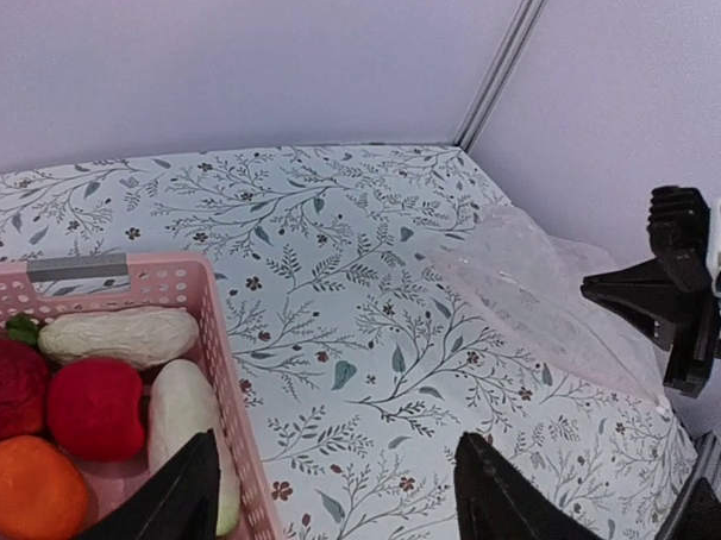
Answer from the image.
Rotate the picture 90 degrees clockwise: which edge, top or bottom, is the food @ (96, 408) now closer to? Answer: top
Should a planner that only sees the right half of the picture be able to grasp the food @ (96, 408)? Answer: no
